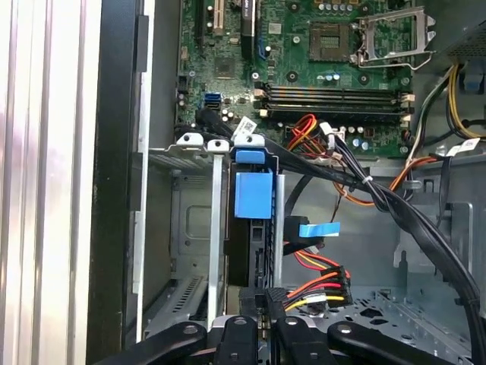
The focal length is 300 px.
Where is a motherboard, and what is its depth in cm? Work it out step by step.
Location: (272, 62)
Opposite edges: (178, 78), (411, 78)
Apparent span = 411 - 178 = 233 px
True span ≈ 24.1 cm
Distance from the camera = focal length · true span / apparent span = 300 · 24.1 / 233 = 31.0 cm
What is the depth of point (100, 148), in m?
0.157
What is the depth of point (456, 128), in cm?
28.8
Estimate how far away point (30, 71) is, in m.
0.337
